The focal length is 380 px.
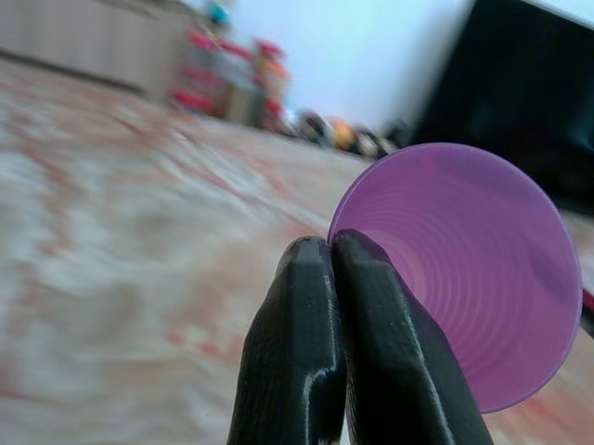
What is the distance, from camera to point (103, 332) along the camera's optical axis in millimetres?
241

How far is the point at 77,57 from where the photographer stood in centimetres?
82.7

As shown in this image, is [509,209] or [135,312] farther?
[135,312]

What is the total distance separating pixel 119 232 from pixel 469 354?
0.31 metres

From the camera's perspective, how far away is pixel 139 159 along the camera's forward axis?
490mm

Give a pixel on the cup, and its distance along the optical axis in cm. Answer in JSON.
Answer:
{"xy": [473, 279], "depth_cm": 13.3}

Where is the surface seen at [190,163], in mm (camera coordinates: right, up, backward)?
(-151, 83, -528)

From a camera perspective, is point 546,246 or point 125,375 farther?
point 125,375

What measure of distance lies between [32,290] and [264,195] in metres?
0.30

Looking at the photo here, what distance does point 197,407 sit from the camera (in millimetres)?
214

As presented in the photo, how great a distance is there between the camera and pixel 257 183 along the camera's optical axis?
0.53 metres

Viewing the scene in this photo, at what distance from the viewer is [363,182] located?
0.12 metres

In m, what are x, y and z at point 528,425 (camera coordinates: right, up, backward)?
(0.172, -0.150, -0.272)

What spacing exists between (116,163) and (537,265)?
46.7cm

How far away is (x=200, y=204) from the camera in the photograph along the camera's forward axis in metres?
0.43

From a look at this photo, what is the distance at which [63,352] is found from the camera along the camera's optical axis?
221mm

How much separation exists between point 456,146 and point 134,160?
0.46 m

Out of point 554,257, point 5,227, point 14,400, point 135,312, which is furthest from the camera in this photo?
point 5,227
